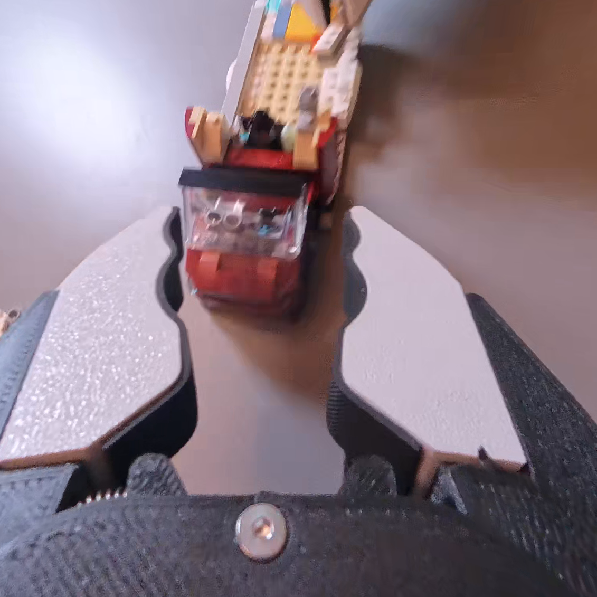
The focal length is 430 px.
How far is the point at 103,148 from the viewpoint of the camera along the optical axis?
0.238 m

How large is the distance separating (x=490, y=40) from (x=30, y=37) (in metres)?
0.312

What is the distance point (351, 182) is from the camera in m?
0.217

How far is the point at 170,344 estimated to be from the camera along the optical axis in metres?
0.079

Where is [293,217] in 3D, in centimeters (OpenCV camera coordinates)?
(-0.3, -3.4, 16.5)

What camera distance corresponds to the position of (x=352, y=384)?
0.076m

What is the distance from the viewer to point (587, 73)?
225 millimetres

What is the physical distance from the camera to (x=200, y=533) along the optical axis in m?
0.053

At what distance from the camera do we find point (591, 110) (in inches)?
8.59

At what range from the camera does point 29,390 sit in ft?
0.228

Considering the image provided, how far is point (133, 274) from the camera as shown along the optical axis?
3.69 inches

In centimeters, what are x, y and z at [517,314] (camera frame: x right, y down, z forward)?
(9.2, 0.4, 19.3)

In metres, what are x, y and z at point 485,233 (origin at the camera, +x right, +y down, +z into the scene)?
(0.086, -0.033, 0.204)
